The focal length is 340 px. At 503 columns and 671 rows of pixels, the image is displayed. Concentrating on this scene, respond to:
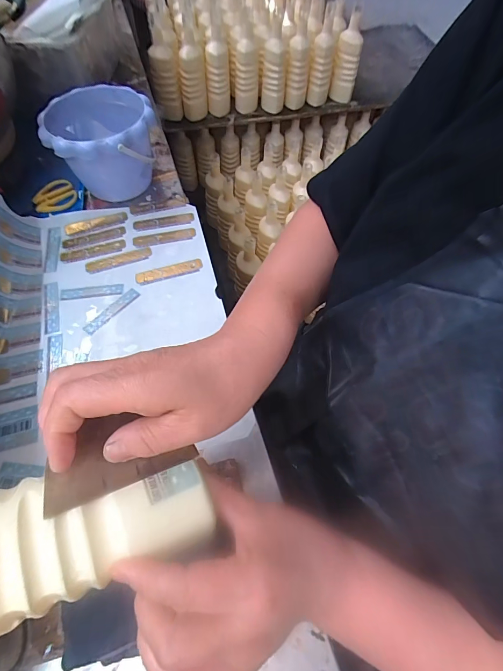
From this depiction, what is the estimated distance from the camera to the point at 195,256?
0.496 m

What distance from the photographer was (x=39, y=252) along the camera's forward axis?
1.636 feet

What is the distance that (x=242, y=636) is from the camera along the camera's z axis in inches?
7.24

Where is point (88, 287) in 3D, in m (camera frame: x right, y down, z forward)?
(-0.223, -0.066, 0.468)

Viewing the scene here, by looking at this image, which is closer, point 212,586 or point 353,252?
point 212,586

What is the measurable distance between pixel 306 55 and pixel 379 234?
3.918ft

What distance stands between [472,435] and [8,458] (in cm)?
42.2

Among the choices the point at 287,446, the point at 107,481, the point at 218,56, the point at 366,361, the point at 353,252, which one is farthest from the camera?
the point at 218,56

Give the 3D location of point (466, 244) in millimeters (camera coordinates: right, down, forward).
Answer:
(119, -50, 190)

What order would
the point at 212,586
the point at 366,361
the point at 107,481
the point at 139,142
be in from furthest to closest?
the point at 139,142 > the point at 366,361 > the point at 107,481 > the point at 212,586

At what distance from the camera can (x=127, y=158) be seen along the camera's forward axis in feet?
1.551

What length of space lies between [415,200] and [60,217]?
1.671 feet

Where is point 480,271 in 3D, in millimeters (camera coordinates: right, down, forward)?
(125, -35, 187)

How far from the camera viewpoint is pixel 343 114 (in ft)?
4.142

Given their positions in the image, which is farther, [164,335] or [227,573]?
[164,335]

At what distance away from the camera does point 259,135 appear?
1258 millimetres

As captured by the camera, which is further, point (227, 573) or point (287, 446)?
point (287, 446)

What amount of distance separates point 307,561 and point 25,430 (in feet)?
1.067

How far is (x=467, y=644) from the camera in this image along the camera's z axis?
0.220m

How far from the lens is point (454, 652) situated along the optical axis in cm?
21.9

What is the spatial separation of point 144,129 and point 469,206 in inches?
17.34

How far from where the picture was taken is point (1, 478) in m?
0.350

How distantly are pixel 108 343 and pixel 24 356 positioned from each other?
101 millimetres
